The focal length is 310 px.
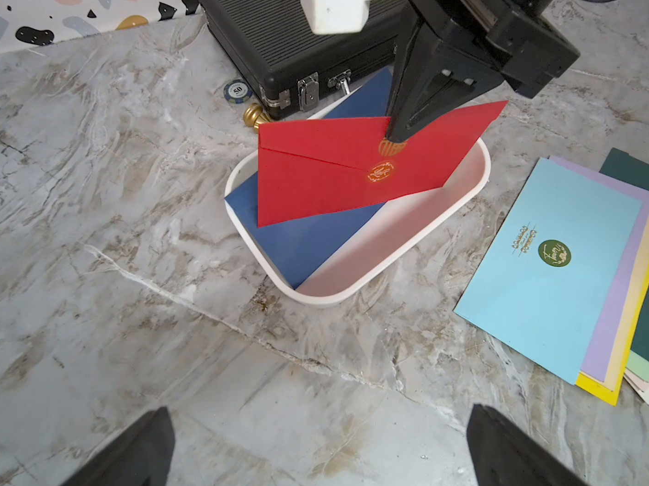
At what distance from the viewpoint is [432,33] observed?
0.532 feet

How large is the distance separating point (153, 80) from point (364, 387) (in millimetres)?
453

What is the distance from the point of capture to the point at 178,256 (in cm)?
32.8

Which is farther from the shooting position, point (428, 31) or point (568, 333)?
point (568, 333)

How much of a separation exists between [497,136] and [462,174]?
118 mm

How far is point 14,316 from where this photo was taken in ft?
0.99

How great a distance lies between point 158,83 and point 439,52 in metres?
0.40

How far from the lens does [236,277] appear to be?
0.32m

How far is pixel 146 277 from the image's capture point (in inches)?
12.52

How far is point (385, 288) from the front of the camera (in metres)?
0.32

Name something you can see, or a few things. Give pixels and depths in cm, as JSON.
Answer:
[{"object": "red envelope", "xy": [338, 177], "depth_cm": 25.7}, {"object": "white storage box", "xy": [365, 249], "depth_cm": 32.8}]

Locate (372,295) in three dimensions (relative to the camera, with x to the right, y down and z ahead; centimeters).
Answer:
(4.9, 5.1, 31.6)

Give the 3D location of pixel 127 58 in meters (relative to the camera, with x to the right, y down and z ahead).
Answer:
(-0.281, -0.245, 0.441)

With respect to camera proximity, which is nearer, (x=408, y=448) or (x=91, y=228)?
(x=408, y=448)

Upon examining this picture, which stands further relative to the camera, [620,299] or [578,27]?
[578,27]

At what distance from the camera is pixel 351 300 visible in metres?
0.31

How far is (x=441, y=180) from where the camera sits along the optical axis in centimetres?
32.4

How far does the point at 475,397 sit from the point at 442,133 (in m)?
0.22
